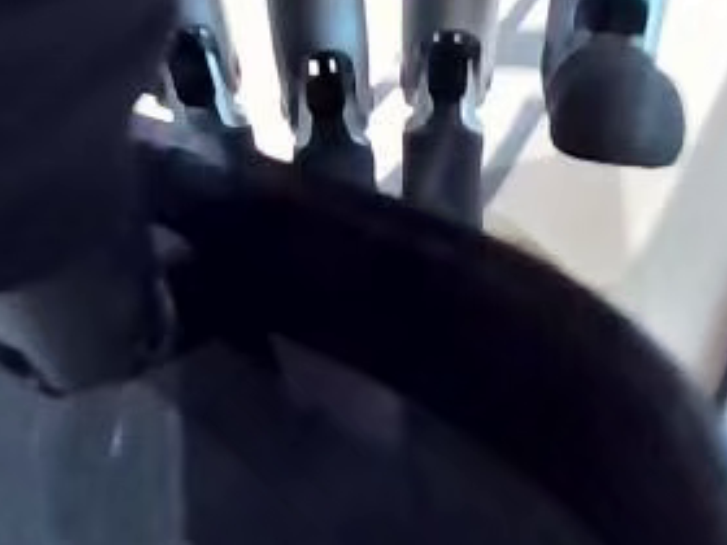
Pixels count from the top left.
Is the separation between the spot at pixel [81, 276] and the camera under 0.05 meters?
No.
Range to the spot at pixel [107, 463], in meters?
It's 0.133 meters away.
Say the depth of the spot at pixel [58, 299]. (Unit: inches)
Looks like 3.6 inches.
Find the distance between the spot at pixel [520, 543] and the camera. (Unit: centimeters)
Roughly 10.4 centimeters from the viewpoint.
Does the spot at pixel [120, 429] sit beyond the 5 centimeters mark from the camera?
Yes.
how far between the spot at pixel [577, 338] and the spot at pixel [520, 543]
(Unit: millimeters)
They're about 27 millimeters apart.
